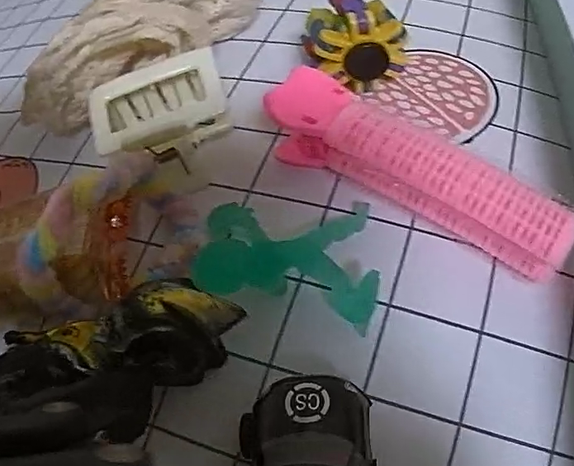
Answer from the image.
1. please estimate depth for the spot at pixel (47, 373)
12.4 centimeters
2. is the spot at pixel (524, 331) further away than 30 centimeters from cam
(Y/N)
N
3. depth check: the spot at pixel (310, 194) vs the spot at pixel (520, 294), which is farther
the spot at pixel (310, 194)
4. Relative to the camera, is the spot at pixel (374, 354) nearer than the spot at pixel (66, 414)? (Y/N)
N
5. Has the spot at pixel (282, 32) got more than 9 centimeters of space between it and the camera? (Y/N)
Y
